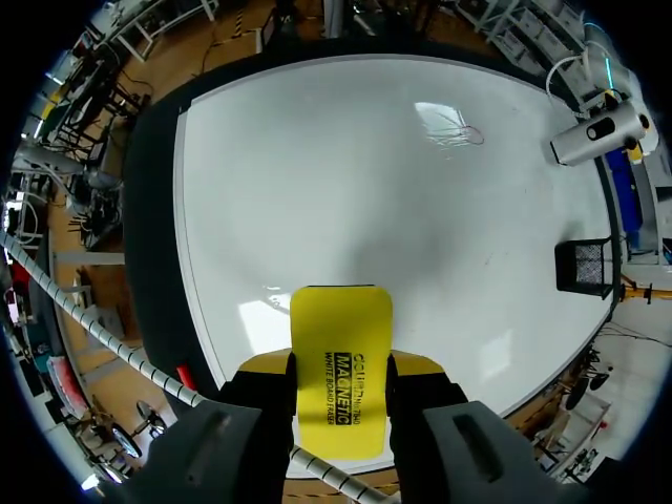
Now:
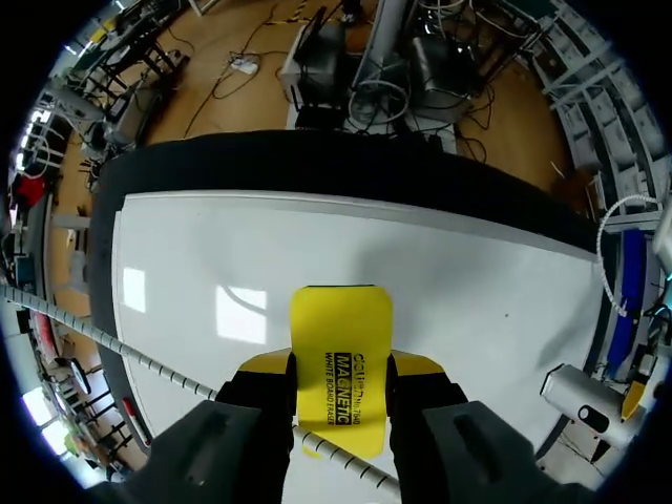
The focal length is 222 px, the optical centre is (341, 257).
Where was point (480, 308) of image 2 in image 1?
[496, 101]
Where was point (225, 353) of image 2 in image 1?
[349, 147]
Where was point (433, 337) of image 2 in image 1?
[482, 114]
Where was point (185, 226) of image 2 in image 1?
[282, 81]
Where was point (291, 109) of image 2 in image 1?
hidden
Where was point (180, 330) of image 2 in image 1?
[289, 151]
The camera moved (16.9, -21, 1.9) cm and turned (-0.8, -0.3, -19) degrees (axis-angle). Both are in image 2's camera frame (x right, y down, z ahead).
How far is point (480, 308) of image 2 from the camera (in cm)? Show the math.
In image 1: (496, 101)
Lens distortion: too large to triangulate
Estimated depth ≈ 19.7 cm
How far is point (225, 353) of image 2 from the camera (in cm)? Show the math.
In image 1: (349, 147)
Lens distortion: too large to triangulate
Estimated depth ≈ 19.4 cm
